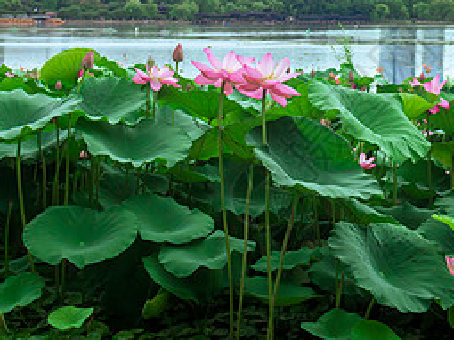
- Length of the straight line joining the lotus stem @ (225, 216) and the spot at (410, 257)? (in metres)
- 0.66 m
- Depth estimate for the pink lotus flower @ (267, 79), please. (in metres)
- 3.19 m
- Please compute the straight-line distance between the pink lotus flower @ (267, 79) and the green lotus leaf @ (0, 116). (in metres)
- 1.15 m
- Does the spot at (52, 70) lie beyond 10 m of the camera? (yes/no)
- no
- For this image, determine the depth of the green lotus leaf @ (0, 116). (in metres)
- 3.66 m
